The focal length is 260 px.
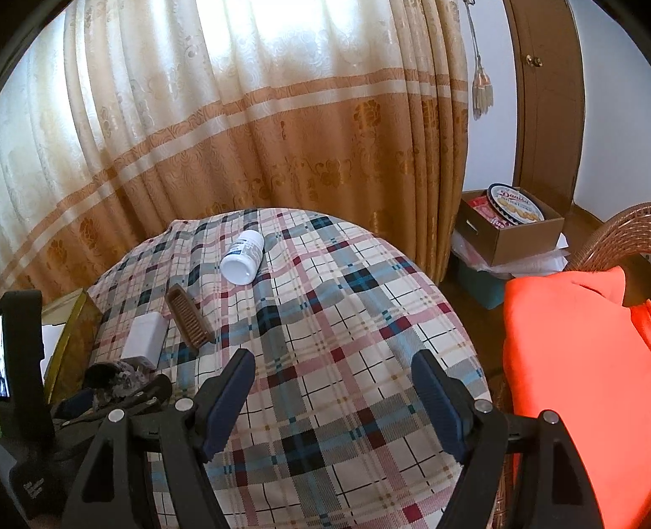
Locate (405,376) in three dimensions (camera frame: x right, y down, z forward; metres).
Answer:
(0.046, 0.064, 0.132)

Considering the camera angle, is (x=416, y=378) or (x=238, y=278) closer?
(x=416, y=378)

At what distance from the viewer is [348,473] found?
0.096m

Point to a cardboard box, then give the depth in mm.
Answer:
(513, 230), 614 mm

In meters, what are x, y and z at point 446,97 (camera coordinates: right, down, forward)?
(0.300, -0.434, 0.503)

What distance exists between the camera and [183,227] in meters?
0.369

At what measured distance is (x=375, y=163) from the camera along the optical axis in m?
0.674

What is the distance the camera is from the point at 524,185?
906 mm

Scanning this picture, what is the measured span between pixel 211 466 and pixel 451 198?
79.0cm

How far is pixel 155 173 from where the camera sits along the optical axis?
0.447m

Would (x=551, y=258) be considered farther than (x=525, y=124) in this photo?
No

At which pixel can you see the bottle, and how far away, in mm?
(243, 263), 226 mm

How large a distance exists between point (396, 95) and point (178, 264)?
0.564 m

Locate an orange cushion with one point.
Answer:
(581, 380)

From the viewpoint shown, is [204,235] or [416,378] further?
[204,235]

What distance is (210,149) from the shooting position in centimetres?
44.7

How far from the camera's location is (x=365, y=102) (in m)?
0.571

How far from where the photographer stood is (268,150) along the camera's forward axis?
1.669 ft

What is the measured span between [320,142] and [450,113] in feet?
1.147

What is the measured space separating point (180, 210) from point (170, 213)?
32 millimetres
